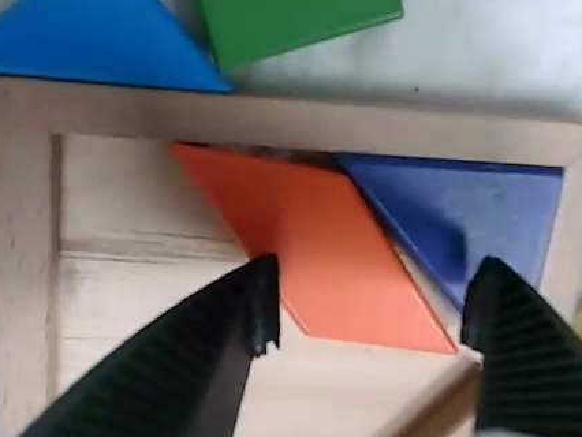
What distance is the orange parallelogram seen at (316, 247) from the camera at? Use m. Its depth is about 0.123m.
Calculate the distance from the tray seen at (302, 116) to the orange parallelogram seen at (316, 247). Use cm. Roughly 2.7cm in a straight line.
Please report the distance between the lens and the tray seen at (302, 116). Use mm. The tray seen at (302, 116) sits about 112mm away.
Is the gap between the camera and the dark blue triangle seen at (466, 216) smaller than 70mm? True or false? False.
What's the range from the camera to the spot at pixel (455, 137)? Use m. 0.119m from the camera.
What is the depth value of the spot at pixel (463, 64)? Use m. Somewhere near 0.125m.
